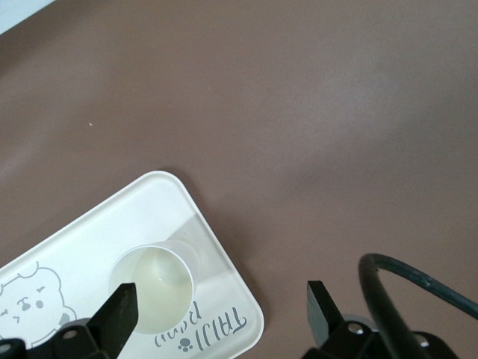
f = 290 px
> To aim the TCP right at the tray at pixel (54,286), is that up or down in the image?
Down
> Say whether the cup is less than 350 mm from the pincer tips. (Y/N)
Y
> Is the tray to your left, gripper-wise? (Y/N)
Y
